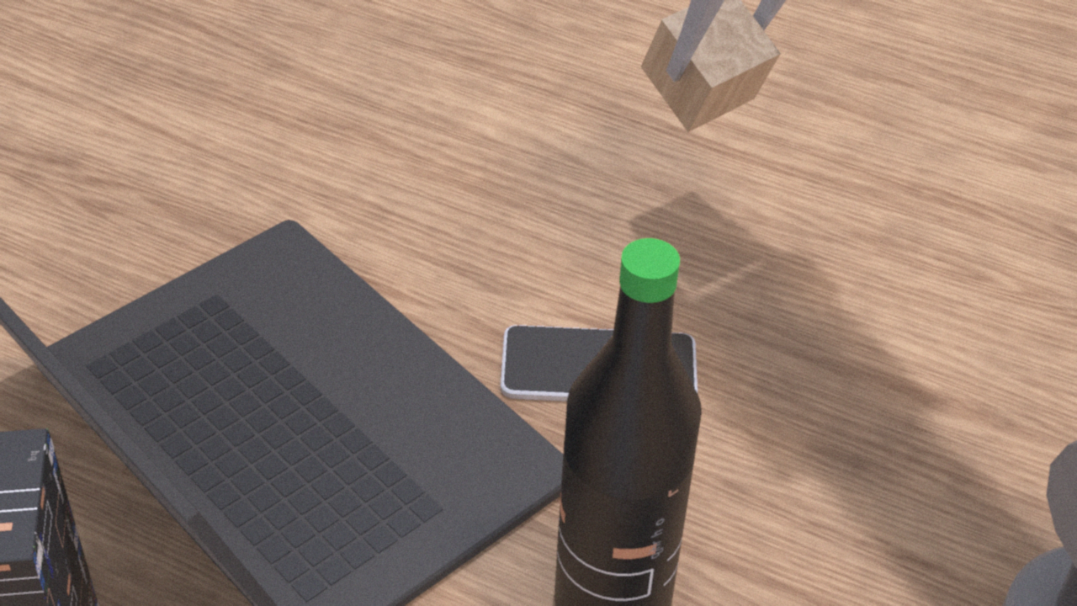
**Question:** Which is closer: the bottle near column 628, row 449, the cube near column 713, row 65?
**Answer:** the bottle

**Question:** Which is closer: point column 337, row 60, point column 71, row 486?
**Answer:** point column 71, row 486

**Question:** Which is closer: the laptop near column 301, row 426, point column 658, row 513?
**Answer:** point column 658, row 513

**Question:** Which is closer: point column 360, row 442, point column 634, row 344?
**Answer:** point column 634, row 344

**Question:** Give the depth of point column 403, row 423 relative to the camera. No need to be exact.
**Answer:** 1119 mm

